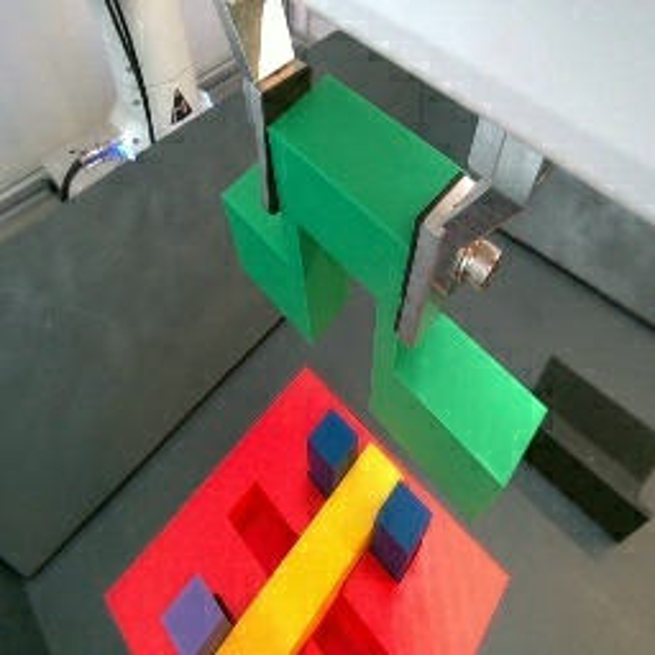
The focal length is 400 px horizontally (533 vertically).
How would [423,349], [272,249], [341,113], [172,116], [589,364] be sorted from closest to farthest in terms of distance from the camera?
[341,113], [423,349], [272,249], [589,364], [172,116]

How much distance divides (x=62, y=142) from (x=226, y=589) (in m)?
0.723

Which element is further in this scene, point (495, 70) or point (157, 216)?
point (157, 216)

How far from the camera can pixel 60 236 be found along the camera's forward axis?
384 millimetres

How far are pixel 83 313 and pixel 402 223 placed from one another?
14.67 inches

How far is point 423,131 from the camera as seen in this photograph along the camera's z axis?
648mm

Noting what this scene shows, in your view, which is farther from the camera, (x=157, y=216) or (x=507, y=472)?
(x=157, y=216)

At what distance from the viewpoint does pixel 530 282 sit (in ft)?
1.781

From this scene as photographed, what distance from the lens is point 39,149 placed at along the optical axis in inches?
28.30

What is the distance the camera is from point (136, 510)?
403 millimetres

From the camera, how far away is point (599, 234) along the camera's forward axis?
524 millimetres

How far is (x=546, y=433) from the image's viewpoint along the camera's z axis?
1.258 ft

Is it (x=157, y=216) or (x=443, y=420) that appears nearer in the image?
(x=443, y=420)

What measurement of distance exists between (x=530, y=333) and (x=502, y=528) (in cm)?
20.1

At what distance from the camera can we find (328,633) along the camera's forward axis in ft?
1.042

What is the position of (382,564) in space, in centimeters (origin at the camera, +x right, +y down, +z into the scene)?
(5.0, 14.1, 32.0)

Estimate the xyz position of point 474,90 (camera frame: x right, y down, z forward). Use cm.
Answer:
(2.7, -3.1, 6.9)

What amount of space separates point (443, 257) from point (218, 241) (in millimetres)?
390

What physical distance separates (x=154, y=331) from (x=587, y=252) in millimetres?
551

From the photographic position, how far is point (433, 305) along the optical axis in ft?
0.451

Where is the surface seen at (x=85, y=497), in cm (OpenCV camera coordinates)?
(-23.2, 12.4, 39.3)

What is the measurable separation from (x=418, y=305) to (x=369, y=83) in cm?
53.1

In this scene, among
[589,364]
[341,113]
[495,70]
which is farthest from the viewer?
[589,364]
